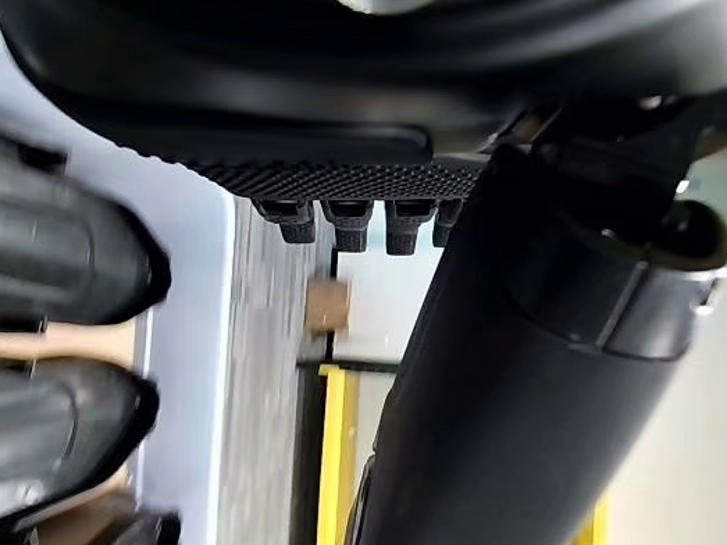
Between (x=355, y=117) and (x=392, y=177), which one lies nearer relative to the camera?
(x=355, y=117)

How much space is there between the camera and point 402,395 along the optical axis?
0.202 feet

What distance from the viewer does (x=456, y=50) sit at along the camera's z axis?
0.140 ft

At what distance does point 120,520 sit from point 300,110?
42.6 centimetres

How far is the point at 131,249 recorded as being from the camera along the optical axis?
15.23 inches

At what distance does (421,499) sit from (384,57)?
57 mm

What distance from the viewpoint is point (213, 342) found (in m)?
0.454

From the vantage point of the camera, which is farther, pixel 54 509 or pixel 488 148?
pixel 54 509

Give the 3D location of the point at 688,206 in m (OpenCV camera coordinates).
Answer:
(0.040, -0.008, 0.050)

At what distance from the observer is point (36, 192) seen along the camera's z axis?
0.993ft

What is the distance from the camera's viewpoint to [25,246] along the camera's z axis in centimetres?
29.6

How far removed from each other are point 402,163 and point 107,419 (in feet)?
1.314

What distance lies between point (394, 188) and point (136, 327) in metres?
0.405

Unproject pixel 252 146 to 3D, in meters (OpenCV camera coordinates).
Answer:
(-0.015, -0.017, 0.059)

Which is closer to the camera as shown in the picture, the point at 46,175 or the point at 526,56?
the point at 526,56

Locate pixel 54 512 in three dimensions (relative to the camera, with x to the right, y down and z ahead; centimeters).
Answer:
(-23.3, 18.2, 32.4)

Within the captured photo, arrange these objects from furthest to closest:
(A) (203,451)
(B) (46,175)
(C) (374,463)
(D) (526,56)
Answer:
1. (A) (203,451)
2. (B) (46,175)
3. (C) (374,463)
4. (D) (526,56)

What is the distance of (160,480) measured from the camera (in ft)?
1.428

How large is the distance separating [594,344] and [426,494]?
32 mm

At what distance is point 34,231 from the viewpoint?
0.300 m

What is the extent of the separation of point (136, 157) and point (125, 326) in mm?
155

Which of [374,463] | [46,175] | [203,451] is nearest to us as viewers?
[374,463]

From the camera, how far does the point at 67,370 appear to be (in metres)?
0.331
